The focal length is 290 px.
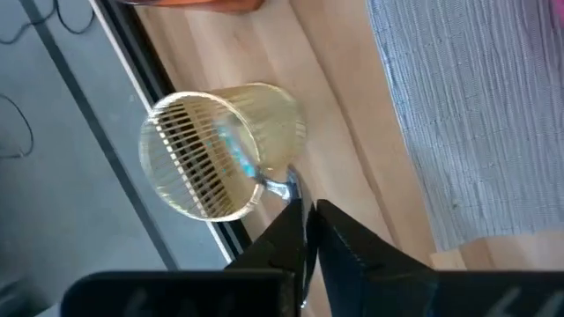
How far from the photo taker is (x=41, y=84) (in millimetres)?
1417

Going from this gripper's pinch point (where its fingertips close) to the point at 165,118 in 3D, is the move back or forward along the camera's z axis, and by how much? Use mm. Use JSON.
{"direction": "forward", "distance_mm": 66}

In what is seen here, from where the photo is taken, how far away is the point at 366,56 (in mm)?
219

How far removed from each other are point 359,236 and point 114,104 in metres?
1.523

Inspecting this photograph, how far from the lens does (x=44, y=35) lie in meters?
1.323

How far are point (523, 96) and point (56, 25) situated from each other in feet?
5.656

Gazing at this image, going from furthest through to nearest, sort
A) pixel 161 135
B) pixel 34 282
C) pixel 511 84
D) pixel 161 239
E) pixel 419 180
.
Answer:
pixel 34 282, pixel 161 239, pixel 419 180, pixel 511 84, pixel 161 135

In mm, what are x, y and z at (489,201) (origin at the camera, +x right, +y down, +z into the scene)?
(164, 32, 226)

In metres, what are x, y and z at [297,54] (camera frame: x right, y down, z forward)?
(0.010, -0.088, 0.233)

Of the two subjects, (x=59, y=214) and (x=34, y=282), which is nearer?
(x=59, y=214)

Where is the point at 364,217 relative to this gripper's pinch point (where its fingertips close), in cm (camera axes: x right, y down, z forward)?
(6.3, 3.2, 15.1)

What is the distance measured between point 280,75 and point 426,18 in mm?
115

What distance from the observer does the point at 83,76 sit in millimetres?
1329

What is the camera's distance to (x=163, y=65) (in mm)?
269

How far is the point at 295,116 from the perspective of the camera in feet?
0.777

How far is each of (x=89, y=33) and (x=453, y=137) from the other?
1.536 metres

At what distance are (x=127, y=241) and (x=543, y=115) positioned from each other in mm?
1810

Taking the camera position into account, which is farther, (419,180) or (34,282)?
(34,282)

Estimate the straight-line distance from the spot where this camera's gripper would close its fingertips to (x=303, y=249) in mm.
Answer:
41

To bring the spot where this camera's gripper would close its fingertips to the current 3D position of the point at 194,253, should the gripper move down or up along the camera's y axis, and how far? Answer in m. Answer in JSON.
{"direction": "down", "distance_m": 0.455}

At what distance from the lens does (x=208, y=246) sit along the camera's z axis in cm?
142.7

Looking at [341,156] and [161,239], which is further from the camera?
[161,239]

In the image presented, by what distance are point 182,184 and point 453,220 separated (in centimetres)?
21.9

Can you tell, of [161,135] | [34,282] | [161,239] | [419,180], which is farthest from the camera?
[34,282]

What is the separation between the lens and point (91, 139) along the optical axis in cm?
143.2

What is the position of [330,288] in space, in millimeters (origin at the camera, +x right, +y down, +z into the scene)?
(13, 36, 82)

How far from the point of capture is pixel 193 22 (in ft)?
0.814
